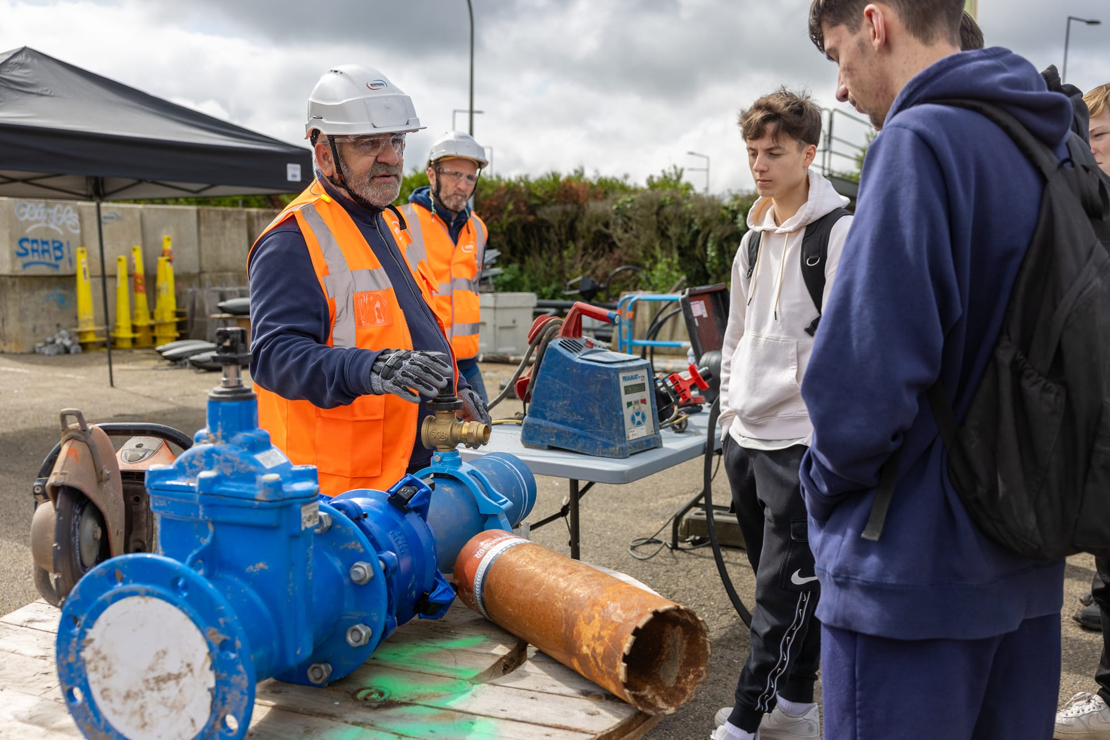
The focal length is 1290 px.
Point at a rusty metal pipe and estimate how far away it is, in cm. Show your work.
Location: (587, 620)
Opposite edges: (458, 553), (702, 678)
Size in pixels = sqrt((702 - 458)^2 + (678 - 553)^2) = 274 px
True size: about 48.7 cm
Distance from the camera = focal length * true size / size in pixels = 1290 * 48.7 / 274 = 229.3 cm
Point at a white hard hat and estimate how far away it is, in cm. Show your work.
Location: (358, 103)
Opposite edges: (308, 99), (415, 109)
Size in pixels = sqrt((415 - 308)^2 + (109 - 99)^2) = 107 px
True size: about 24.1 cm
Distance from the camera = focal length * true size / size in pixels = 1290 * 24.1 / 107 = 290.6 cm
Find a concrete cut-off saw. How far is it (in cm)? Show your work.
Location: (95, 497)
Opposite edges: (40, 592), (137, 424)
Size in pixels = sqrt((137 - 40)^2 + (592 - 424)^2) = 194 px
True size: about 36.3 cm
Distance from the camera = focal length * true size / size in pixels = 1290 * 36.3 / 194 = 241.4 cm
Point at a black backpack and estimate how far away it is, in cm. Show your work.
Location: (808, 257)
Opposite edges: (806, 333), (829, 211)
Size in pixels = sqrt((829 - 806)^2 + (333 - 211)^2) = 124 px
True size: about 30.6 cm
Distance from the camera = focal length * true size / size in pixels = 1290 * 30.6 / 124 = 318.3 cm
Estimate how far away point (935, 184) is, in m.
2.049
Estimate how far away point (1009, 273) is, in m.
2.069
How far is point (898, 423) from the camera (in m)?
2.058
